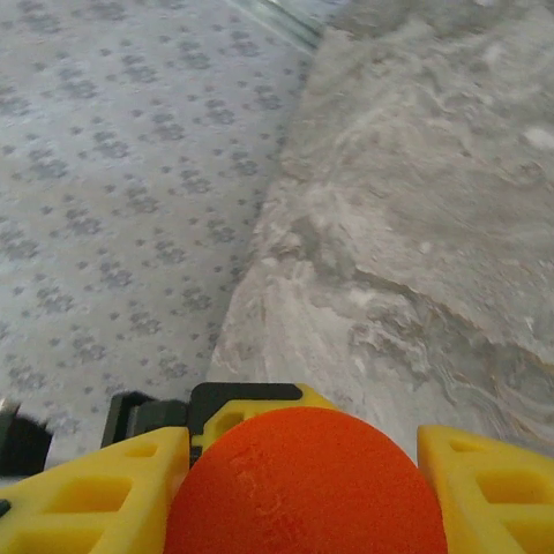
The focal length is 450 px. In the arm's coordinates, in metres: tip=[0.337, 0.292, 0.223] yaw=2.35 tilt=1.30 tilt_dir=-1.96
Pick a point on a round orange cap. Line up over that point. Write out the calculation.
Round orange cap: pixel (302, 485)
Going straight down, the gripper lands at: (302, 448)
Offset right in the image ≈ 0.011 m
Offset up in the image ≈ -0.011 m
Image right, in the arm's axes = (cos(yaw), sin(yaw)) = (cos(2.35), sin(2.35)) = (-0.703, 0.711)
Image up, in the arm's axes = (-sin(yaw), cos(yaw)) = (-0.711, -0.703)
Move = offset right * image right + offset up * image up = 0.011 * (-0.703, 0.711) + (-0.011) * (-0.711, -0.703) = (0.000, 0.016) m
Target = tip + move = (0.337, 0.292) + (0.000, 0.016) = (0.337, 0.308) m
Length of the move = sqrt(0.000^2 + 0.016^2) = 0.016 m
Lined up before the move (within 0.02 m)? 0.016 < 0.02, so yes
